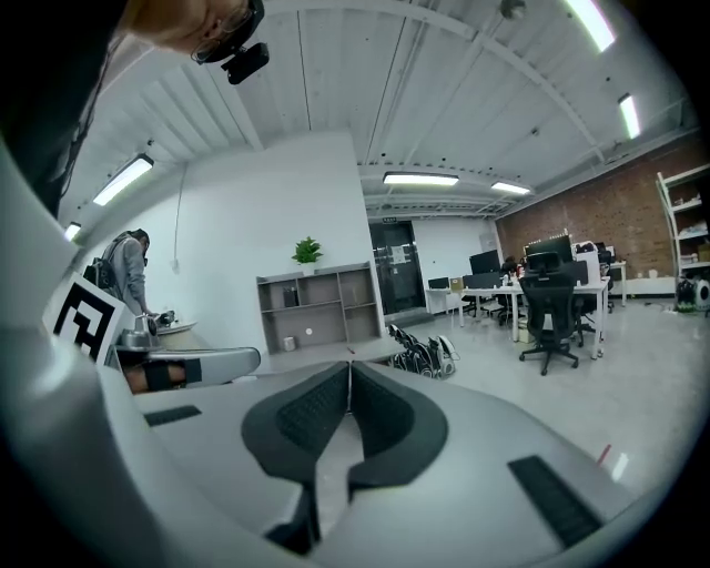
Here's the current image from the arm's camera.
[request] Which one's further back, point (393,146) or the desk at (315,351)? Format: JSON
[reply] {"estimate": "point (393,146)"}
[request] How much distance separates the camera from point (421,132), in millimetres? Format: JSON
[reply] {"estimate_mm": 1561}
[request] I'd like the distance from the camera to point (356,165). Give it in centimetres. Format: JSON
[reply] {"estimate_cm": 141.0}
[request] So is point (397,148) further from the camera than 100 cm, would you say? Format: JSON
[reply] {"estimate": true}
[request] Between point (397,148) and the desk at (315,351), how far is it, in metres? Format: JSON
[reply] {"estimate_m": 2.546}
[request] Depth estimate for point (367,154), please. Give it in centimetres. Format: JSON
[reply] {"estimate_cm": 196.0}
